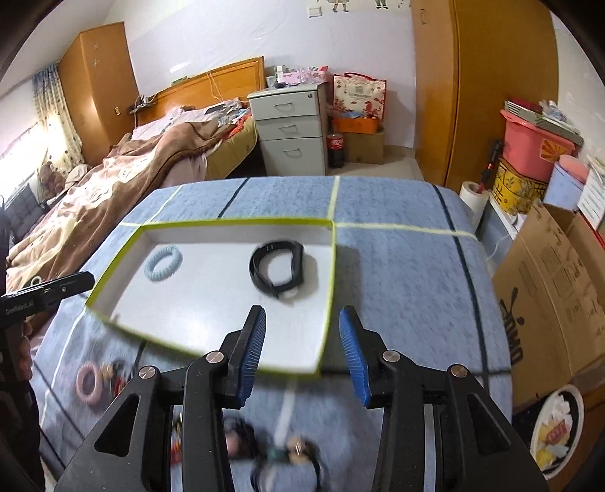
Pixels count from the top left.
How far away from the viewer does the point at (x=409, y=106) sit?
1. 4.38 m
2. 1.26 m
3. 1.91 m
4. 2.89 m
2. 1.26 m
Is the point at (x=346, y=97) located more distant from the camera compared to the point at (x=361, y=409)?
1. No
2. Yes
2. Yes
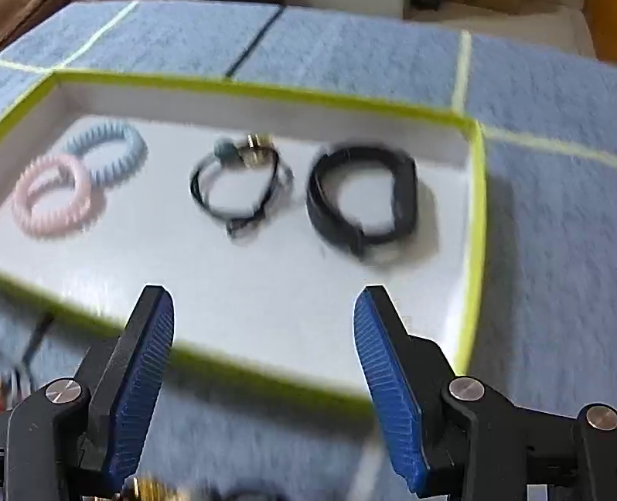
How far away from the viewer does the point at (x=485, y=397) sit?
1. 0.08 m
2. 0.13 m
1. 0.08 m
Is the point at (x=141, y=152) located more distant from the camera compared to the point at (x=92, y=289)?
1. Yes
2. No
1. Yes
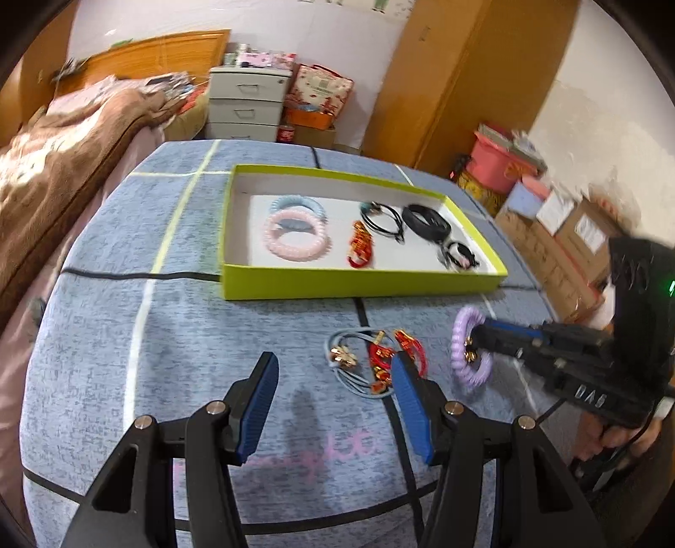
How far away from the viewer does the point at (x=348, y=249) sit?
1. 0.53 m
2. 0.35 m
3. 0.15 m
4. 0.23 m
4. 0.23 m
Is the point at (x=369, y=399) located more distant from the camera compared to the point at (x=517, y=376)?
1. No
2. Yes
1. No
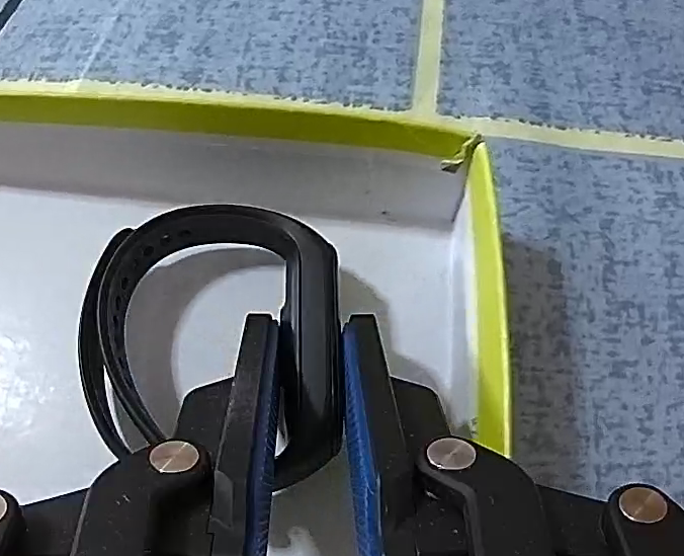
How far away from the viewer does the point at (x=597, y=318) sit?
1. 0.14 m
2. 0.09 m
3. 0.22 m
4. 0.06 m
1. 0.14 m
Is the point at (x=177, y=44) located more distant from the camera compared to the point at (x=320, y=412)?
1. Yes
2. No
1. Yes
